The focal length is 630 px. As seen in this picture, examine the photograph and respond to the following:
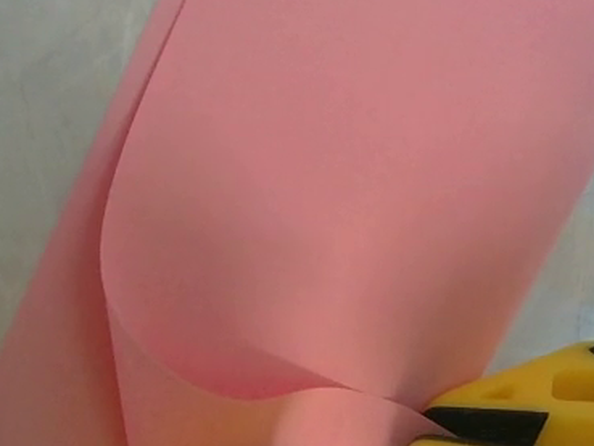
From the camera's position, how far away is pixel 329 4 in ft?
0.242

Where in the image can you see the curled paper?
(374, 134)

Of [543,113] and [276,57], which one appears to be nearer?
[276,57]

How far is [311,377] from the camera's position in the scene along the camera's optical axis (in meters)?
0.091

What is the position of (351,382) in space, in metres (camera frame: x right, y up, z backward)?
(0.009, -0.025, -0.098)

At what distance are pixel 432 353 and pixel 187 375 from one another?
56 millimetres

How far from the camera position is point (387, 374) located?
105 millimetres

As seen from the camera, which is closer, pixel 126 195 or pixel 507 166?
pixel 126 195

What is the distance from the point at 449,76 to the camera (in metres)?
0.094

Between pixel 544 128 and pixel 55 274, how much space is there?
0.096 m

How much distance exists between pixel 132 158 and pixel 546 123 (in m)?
0.087

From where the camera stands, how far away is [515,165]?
0.117m

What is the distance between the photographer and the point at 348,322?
3.67 inches

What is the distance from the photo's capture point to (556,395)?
0.119 meters

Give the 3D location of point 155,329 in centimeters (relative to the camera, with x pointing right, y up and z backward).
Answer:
(-1.6, -1.2, -6.8)

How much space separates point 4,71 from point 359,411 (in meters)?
0.074

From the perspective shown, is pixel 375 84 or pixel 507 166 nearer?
pixel 375 84

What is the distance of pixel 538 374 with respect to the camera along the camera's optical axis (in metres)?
0.119
